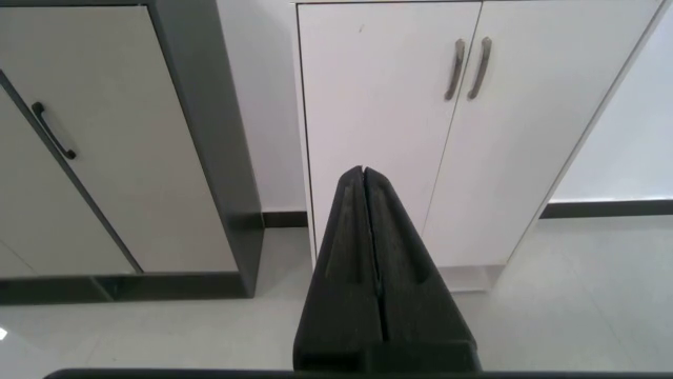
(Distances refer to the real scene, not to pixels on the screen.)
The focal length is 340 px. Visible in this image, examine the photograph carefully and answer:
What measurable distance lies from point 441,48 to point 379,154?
226mm

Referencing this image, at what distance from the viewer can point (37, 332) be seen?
3.460 feet

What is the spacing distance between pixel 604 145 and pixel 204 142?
1.235 m

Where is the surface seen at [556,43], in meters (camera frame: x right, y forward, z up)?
(0.359, 0.558, 0.245)

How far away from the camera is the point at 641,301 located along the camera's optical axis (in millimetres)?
1113

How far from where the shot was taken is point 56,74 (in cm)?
56.6

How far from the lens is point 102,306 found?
1.111 metres

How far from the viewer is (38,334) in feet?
3.453

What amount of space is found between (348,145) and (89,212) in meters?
0.620

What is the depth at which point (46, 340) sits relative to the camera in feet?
3.404

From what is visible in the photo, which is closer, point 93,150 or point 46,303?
point 93,150

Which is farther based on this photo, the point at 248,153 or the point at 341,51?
the point at 248,153

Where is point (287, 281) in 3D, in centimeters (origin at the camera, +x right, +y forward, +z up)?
(-15.7, 116.5, -28.9)

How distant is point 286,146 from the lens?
1.080 metres

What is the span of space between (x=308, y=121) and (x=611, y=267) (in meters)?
1.212

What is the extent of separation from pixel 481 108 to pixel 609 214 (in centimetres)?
109.6

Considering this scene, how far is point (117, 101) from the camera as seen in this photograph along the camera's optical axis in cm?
59.8

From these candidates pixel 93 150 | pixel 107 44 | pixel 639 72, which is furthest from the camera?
pixel 639 72

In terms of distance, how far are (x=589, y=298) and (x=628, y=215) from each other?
0.461 metres

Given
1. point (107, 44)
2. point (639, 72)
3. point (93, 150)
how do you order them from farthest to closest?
point (639, 72) > point (93, 150) > point (107, 44)

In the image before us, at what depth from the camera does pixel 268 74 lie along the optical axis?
908 mm

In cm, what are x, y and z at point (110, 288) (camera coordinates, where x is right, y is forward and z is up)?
(-69.8, 108.2, -29.2)

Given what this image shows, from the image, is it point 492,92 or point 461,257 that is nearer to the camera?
point 492,92
